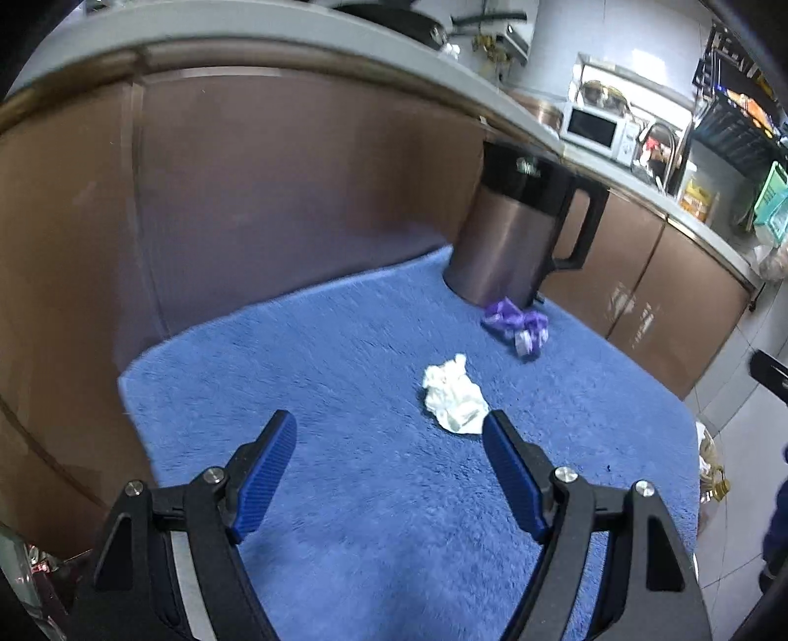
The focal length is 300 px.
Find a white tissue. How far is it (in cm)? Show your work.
Pixel: (455, 399)
Endpoints: (438, 366), (469, 433)
Apparent size = sqrt((469 - 438)^2 + (433 - 366)^2) = 74 px
Actual size ≈ 6.6 cm
Depth = focal length * actual size / apparent size = 300 * 6.6 / 74 = 26.8 cm
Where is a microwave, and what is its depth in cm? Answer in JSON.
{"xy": [597, 130], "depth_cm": 98.6}
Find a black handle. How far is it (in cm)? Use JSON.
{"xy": [597, 192], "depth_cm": 32.3}
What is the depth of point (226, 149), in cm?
20.9
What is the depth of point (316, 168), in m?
0.294
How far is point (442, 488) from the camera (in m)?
0.207
